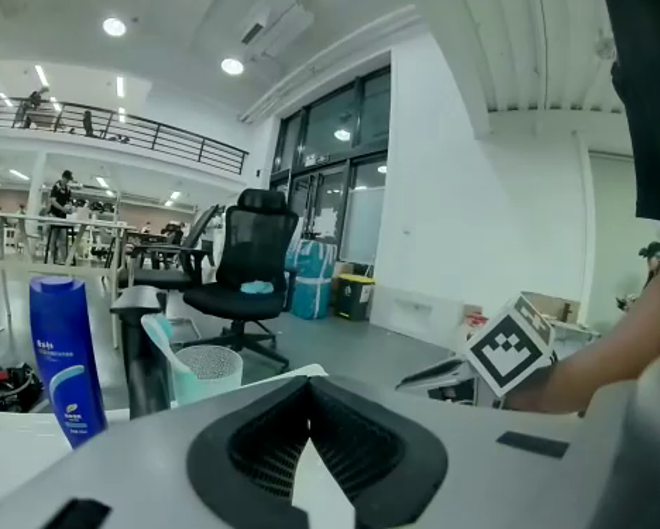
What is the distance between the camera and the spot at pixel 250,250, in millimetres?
It's 1331 mm away.
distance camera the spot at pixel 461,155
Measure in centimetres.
Depth: 212.8 cm.
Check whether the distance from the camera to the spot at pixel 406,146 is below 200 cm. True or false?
false
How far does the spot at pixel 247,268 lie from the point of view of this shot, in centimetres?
130.6 cm or so.
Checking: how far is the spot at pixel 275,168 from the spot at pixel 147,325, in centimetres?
Somewhere around 567.9 cm.
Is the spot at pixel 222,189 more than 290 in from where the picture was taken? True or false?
false
